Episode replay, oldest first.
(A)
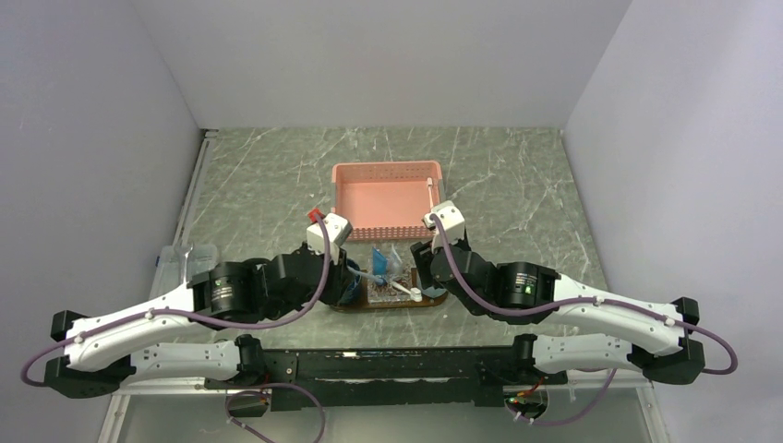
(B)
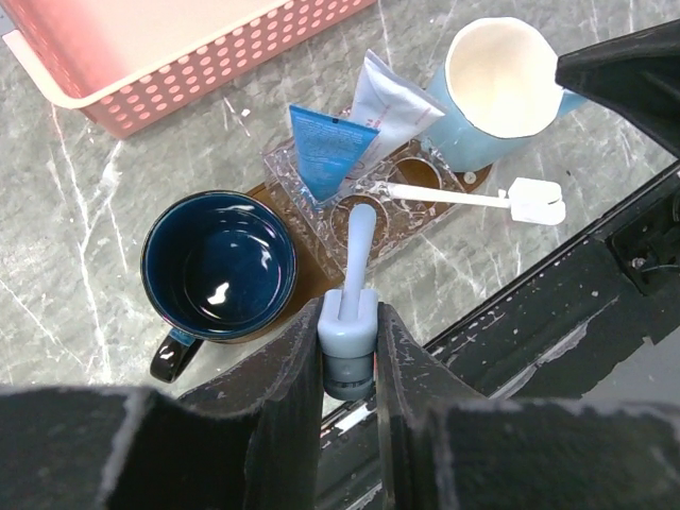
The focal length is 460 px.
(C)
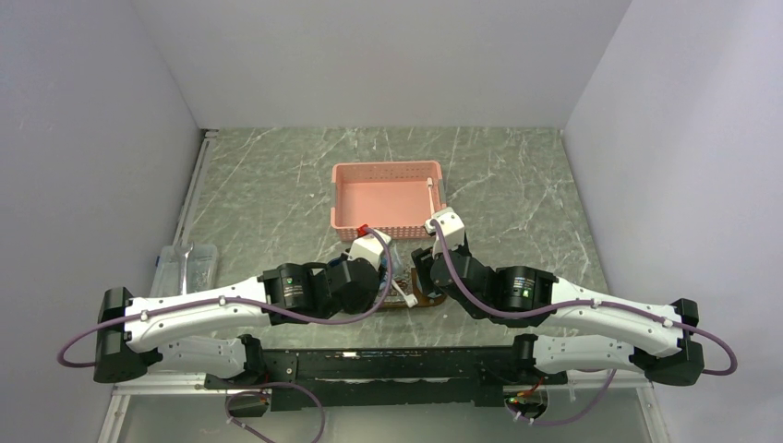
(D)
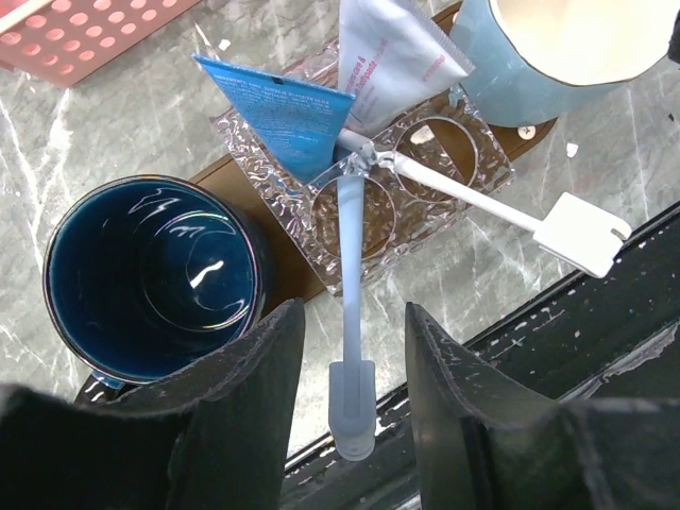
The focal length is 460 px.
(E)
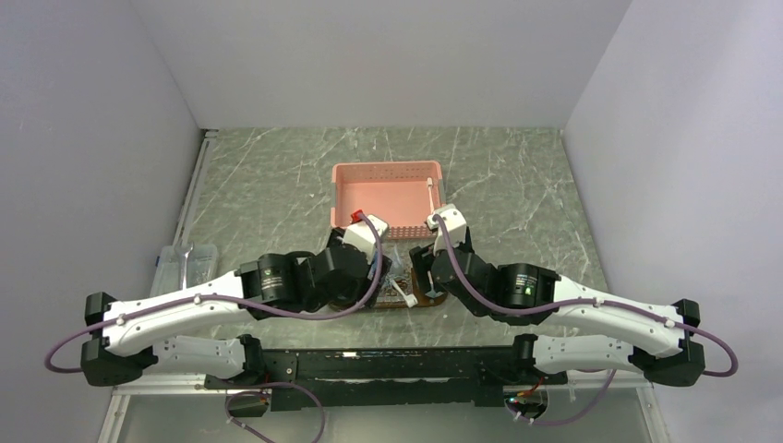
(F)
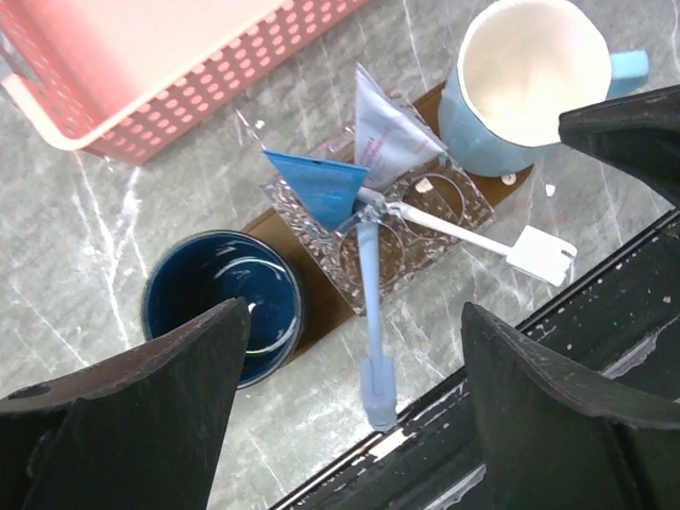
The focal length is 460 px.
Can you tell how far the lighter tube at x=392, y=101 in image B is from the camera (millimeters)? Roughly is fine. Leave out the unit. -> 237
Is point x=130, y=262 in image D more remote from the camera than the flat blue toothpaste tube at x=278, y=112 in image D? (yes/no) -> Yes
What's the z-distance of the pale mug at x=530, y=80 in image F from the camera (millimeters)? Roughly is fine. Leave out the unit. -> 244
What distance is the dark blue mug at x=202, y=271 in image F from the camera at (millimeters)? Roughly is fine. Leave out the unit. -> 308
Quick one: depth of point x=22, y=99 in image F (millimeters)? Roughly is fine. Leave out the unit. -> 301
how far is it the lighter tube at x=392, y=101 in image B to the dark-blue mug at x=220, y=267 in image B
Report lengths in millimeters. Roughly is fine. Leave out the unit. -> 186
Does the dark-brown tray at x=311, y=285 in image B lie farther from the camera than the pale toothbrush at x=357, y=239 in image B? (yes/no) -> Yes
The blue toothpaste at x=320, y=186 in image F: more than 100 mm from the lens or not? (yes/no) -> Yes
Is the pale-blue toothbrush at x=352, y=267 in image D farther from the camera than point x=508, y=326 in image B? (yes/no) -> No
